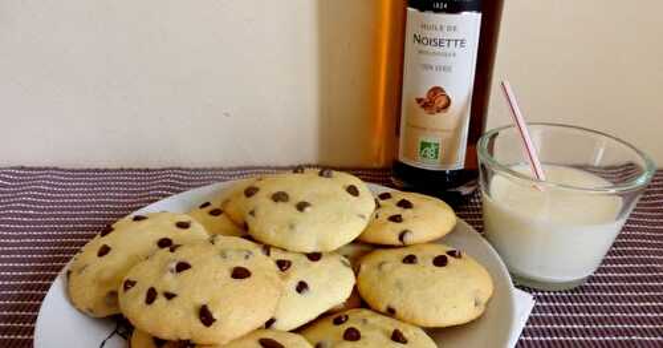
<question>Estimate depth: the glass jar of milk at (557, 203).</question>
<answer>49.8 cm</answer>
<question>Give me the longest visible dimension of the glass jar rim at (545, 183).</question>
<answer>9.6 cm</answer>
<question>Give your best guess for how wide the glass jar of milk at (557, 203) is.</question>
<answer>9.2 cm</answer>
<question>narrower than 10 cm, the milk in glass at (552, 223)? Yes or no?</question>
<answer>Yes</answer>
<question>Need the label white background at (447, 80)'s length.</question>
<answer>9.0 cm</answer>
